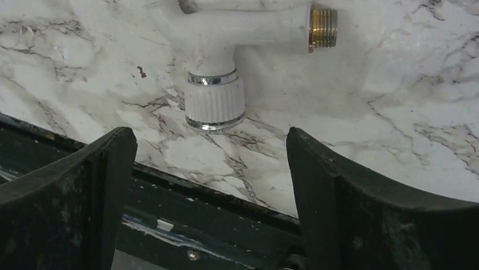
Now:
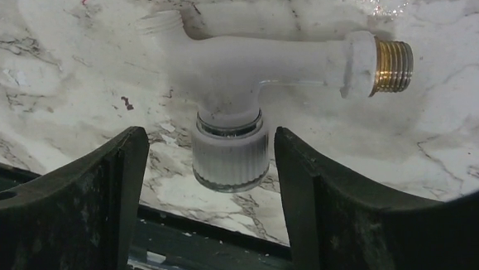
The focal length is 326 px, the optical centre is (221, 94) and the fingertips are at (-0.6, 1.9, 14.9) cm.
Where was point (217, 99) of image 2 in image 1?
[200, 54]
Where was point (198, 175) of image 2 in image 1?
[188, 119]
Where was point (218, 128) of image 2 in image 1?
[201, 77]
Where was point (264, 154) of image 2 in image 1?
[238, 101]
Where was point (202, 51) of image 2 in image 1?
[191, 20]
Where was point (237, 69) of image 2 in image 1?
[214, 31]
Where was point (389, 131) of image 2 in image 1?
[343, 91]
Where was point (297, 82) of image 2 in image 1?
[258, 41]
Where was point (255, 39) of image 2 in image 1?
[229, 11]
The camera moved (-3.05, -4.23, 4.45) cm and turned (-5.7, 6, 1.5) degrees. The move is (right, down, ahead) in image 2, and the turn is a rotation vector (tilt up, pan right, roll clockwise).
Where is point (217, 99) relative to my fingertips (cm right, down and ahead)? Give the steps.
Same point in image 1: (200, 54)
Lens distortion: small
Without the rotation = (200, 54) rotated by (5.7, -6, -1.5) degrees = (163, 21)
Shift in y = 21 - 99 = -78 px
Pixels from centre = 21 - 94 = -73 px
Depth = (focal length × move down - pixels from centre × move ahead) / shift = (326 × (-4.23) - (-73) × 4.45) / (-78) = (-1378.98 - (-324.85)) / (-78) = -1054.13 / (-78) = 13.5 cm
Right of the camera = (x - centre x) × depth / focal length = (217 - 221) × 13.5 / 326 = -0.2 cm
Down from the camera = (y - centre y) × depth / focal length = (99 - 94) × 13.5 / 326 = 0.2 cm
From the fingertips = (right, down, depth) - fingertips = (-0.2, 0.2, 13.5) - (-0.6, 1.9, 14.9) = (0.4, -1.7, -1.4) cm
Between the fingers? no
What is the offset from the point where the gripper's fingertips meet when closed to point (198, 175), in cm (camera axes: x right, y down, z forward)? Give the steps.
Same point in image 1: (188, 119)
Lens distortion: small
Without the rotation = (188, 119) rotated by (5.7, -6, -1.5) degrees = (153, 88)
Shift in y = 88 - 175 = -87 px
Pixels from centre = 88 - 94 = -6 px
Depth = (focal length × move down - pixels from centre × move ahead) / shift = (326 × (-4.23) - (-6) × 4.45) / (-87) = (-1378.98 - (-26.7)) / (-87) = -1352.28 / (-87) = 15.5 cm
Right of the camera = (x - centre x) × depth / focal length = (198 - 221) × 15.5 / 326 = -1.1 cm
Down from the camera = (y - centre y) × depth / focal length = (175 - 94) × 15.5 / 326 = 3.9 cm
From the fingertips = (right, down, depth) - fingertips = (-1.1, 3.9, 15.5) - (-0.6, 1.9, 14.9) = (-0.5, 2.0, 0.6) cm
Between the fingers? maybe
